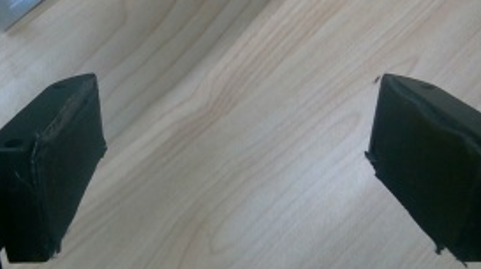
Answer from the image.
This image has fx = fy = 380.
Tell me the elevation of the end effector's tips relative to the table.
~81 mm.
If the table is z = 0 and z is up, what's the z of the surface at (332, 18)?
~0 mm.
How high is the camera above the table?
~192 mm.
